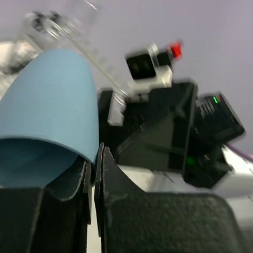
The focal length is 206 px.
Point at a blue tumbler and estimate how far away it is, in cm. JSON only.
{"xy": [42, 112], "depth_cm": 11.1}
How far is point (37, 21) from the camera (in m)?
0.432
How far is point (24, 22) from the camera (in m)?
0.414
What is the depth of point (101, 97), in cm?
29.9
